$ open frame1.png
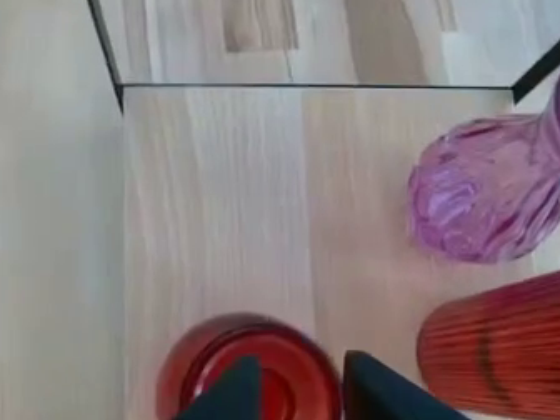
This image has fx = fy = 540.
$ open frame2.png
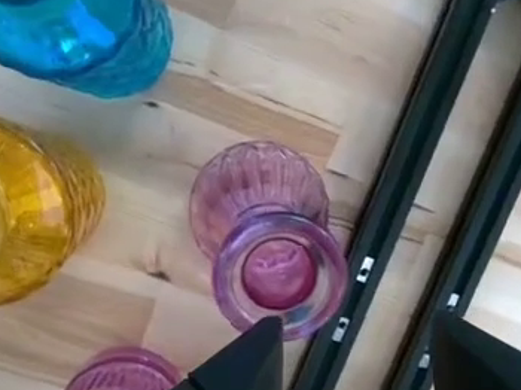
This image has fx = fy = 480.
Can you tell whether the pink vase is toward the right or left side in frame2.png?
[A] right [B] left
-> [B]
